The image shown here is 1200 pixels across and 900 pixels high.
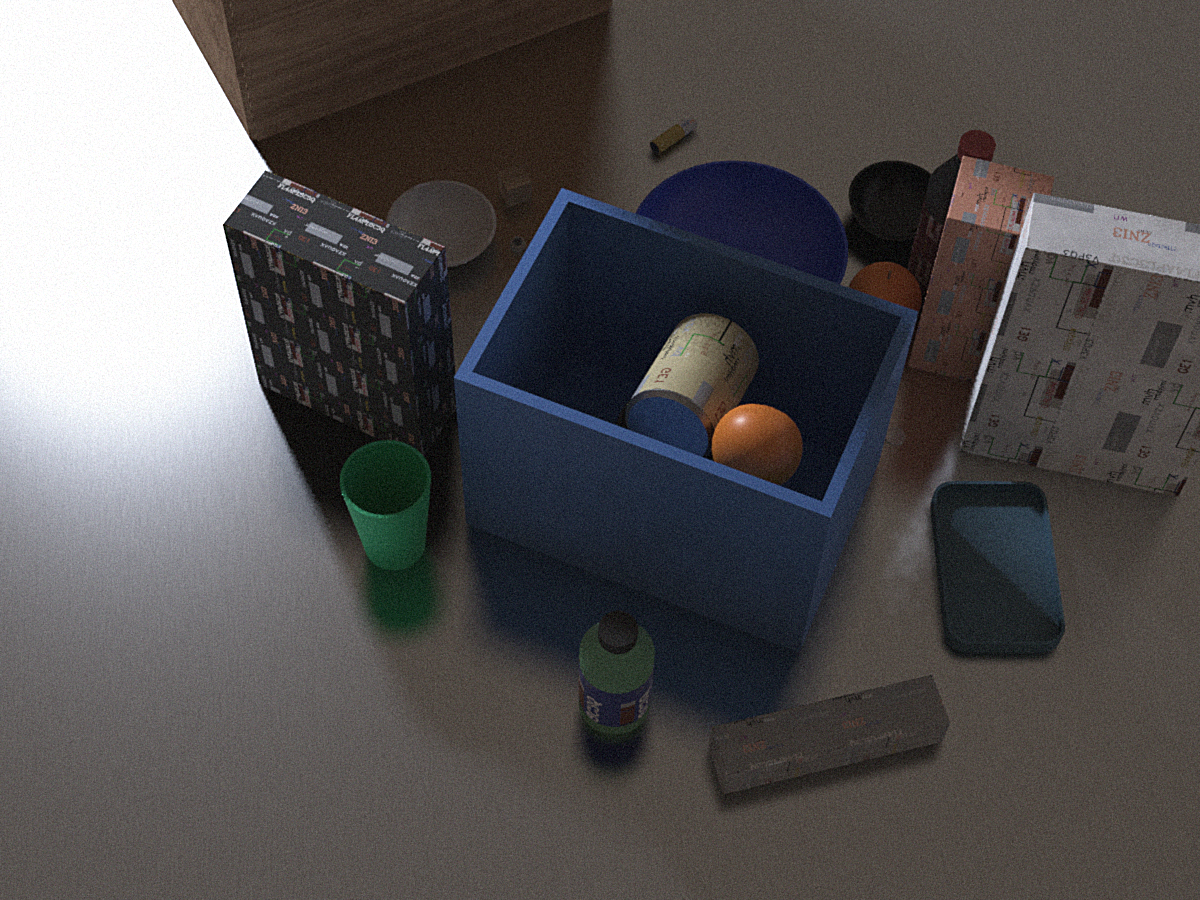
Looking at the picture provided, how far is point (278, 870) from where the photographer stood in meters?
1.498

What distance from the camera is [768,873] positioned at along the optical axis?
150.3 cm

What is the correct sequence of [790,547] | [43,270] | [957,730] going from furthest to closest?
[43,270] > [957,730] > [790,547]

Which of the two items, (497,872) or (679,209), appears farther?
(679,209)

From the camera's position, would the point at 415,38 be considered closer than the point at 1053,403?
No

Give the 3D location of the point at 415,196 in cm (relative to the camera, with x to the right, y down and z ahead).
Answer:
(-17.1, -23.5, 182.6)

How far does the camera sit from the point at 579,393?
1729mm

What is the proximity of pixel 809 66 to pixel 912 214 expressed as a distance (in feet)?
0.679

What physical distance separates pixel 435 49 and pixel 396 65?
4.2 cm

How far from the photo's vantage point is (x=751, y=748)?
151.5 cm

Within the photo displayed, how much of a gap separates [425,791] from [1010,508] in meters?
0.550

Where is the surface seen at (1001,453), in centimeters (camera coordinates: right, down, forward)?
(34.6, 0.3, 169.5)

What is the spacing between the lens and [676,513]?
150.2 cm

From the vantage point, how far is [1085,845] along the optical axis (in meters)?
1.519

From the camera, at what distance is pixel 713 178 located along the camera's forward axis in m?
1.817

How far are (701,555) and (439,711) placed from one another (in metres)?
0.245

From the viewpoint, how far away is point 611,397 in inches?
68.02

